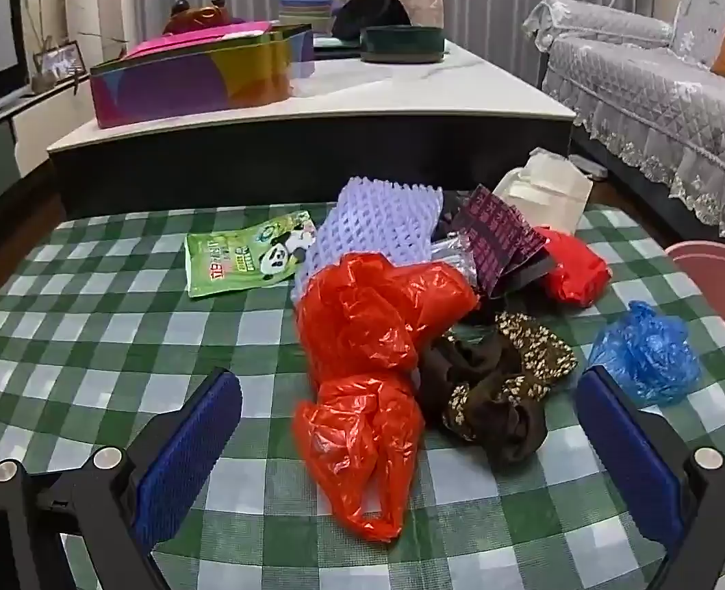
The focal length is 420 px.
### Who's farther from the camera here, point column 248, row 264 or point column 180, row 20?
Point column 180, row 20

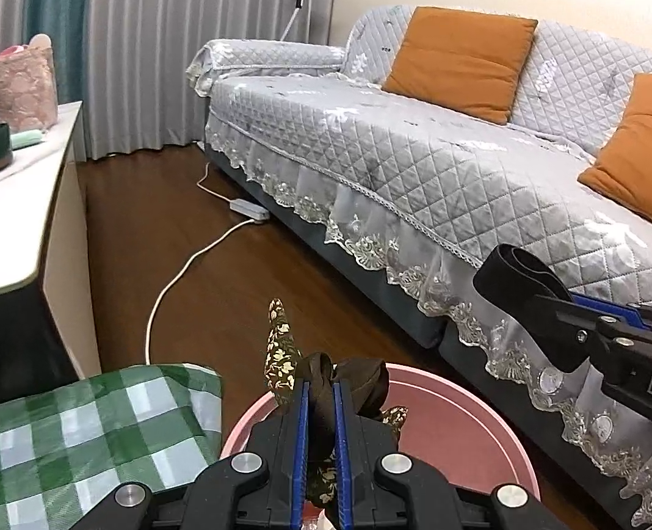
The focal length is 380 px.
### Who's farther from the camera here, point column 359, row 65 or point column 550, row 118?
Point column 359, row 65

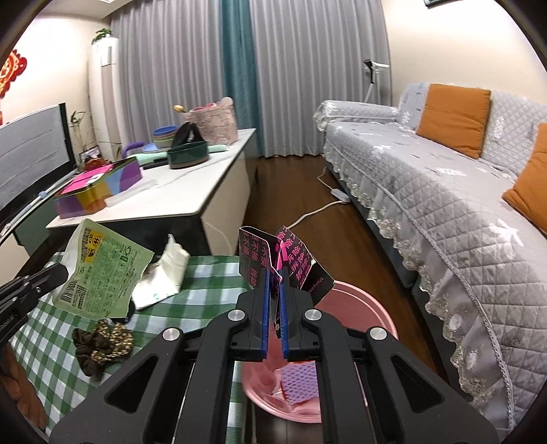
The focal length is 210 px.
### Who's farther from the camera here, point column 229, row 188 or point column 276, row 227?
Point column 276, row 227

